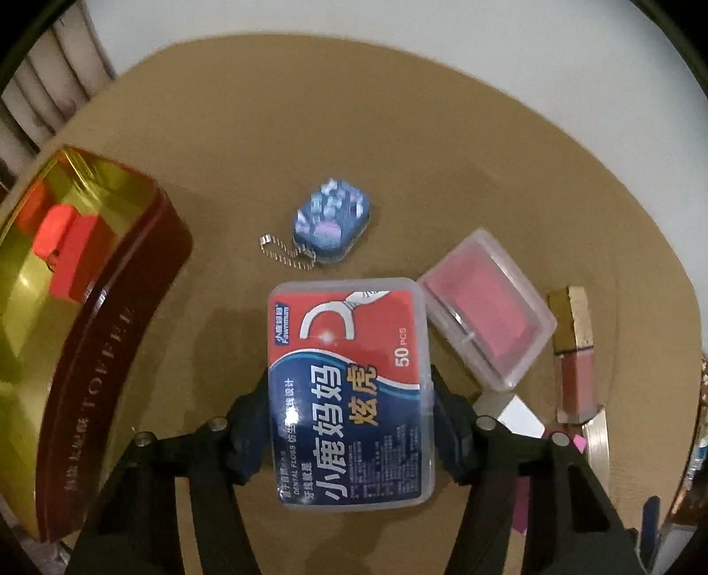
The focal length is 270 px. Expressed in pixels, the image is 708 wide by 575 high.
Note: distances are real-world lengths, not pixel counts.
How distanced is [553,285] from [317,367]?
15.6 centimetres

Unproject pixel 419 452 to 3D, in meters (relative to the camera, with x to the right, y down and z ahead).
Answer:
(0.023, 0.054, 0.081)

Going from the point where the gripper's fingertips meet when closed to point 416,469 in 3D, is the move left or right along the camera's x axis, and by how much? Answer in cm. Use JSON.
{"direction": "right", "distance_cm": 2.2}

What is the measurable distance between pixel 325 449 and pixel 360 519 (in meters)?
0.061

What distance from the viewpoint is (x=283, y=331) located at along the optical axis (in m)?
0.092

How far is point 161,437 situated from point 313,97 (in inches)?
9.86

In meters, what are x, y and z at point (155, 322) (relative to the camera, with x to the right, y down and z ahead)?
(-0.106, 0.013, 0.117)

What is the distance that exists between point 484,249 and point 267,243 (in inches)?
4.53

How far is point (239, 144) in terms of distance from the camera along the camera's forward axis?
15.1 centimetres

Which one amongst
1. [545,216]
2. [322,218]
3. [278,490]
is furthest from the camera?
[545,216]

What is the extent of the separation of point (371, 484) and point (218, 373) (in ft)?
0.274

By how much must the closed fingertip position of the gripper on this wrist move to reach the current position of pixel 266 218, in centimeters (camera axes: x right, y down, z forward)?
(-4.7, -7.8, 0.7)

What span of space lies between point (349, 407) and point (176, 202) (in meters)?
0.155

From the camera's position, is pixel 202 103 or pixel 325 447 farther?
pixel 202 103

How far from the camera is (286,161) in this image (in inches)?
5.86

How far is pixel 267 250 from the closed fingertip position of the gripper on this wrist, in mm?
74

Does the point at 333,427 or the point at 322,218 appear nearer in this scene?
the point at 333,427

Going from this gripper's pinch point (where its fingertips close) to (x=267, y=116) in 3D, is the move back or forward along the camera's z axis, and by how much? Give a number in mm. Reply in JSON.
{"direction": "forward", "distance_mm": 30}

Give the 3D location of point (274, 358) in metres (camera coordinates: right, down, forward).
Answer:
(-0.028, 0.021, 0.090)

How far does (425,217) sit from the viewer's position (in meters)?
0.145

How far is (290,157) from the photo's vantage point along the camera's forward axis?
150 millimetres

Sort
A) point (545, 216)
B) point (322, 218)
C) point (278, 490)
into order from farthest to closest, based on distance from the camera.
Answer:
point (545, 216)
point (322, 218)
point (278, 490)

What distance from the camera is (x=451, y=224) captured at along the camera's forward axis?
145 millimetres

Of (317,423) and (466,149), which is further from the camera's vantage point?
(466,149)

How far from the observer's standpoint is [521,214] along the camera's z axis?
0.154m

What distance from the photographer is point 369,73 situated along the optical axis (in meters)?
0.187

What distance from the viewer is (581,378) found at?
115 mm
